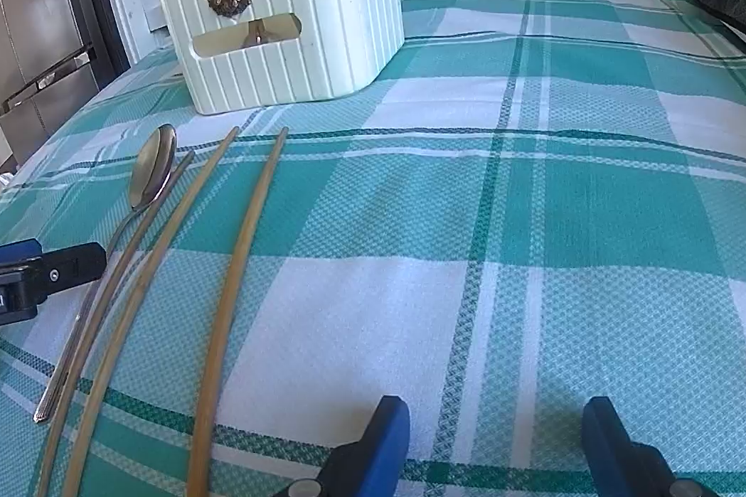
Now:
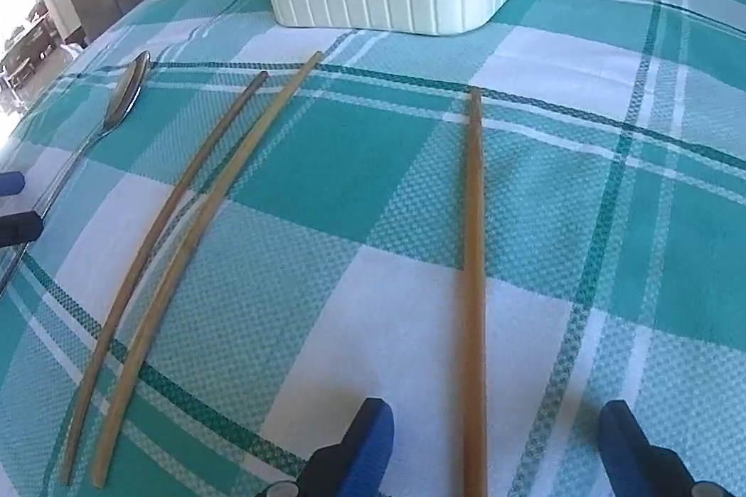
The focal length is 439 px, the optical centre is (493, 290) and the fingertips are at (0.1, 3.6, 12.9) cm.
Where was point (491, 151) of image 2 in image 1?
[385, 170]
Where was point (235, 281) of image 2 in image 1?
[183, 307]
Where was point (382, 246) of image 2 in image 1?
[303, 255]
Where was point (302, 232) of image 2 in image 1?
[236, 259]
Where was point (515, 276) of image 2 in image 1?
[415, 252]
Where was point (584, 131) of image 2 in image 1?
[462, 141]
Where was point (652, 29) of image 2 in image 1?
[517, 56]
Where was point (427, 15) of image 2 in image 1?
[322, 82]
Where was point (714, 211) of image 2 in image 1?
[585, 174]
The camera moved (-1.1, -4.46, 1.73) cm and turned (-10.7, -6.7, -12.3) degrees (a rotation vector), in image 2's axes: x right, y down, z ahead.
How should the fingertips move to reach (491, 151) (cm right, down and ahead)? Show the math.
In image 1: (385, 170)
Lens distortion: small
Corrected for the turn = (385, 170) rotated by (10.7, 6.7, 12.3) degrees = (470, 63)
Shift in y = 63 - 151 = -88 px
Pixels from centre = 63 - 290 = -227 px
Depth = (focal length × move down - pixels from centre × move ahead) / shift = (439 × (-4.46) - (-227) × 1.73) / (-88) = (-1957.94 - (-392.71)) / (-88) = -1565.23 / (-88) = 17.8 cm
Right of the camera ≈ -0.1 cm
Down from the camera ≈ -5.9 cm
From the fingertips = (right, down, depth) - fingertips = (-0.1, -5.9, 17.8) - (0.1, 3.6, 12.9) = (-0.2, -9.5, 4.9) cm
Between the fingers? no
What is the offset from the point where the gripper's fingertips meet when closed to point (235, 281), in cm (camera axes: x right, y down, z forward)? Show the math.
In image 1: (183, 307)
Lens distortion: too large to triangulate
Depth by eye ≈ 14.3 cm
Right of the camera ≈ -9.6 cm
Down from the camera ≈ -0.4 cm
From the fingertips = (right, down, depth) - fingertips = (-9.6, -0.4, 14.3) - (0.1, 3.6, 12.9) = (-9.7, -4.0, 1.4) cm
Between the fingers? no
